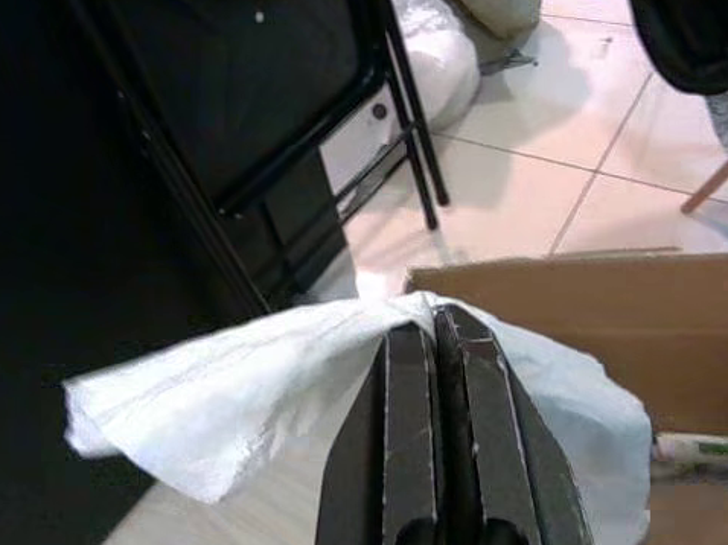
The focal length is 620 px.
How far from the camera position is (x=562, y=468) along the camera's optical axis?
72mm

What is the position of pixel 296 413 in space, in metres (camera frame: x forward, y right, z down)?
(0.106, -0.011, 0.024)

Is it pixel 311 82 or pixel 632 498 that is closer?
pixel 632 498

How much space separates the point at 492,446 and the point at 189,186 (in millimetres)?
666

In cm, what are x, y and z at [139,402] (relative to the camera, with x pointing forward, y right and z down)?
(10.7, -3.8, 2.2)

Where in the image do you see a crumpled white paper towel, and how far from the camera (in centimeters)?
(217,395), 10.3 centimeters

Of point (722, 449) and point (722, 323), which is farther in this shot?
point (722, 449)

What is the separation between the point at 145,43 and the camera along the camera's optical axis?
24.20 inches

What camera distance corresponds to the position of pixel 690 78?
2.299 feet

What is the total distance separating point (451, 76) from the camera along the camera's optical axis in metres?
1.205

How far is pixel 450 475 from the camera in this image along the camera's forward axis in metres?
0.073

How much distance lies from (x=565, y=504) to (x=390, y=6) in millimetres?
912

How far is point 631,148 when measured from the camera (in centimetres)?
121.9

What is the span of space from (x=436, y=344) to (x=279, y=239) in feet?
2.899

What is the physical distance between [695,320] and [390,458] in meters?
0.569

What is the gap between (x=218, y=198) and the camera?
0.778 meters

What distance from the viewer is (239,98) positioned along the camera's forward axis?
0.754 metres

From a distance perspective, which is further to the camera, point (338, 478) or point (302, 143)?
point (302, 143)
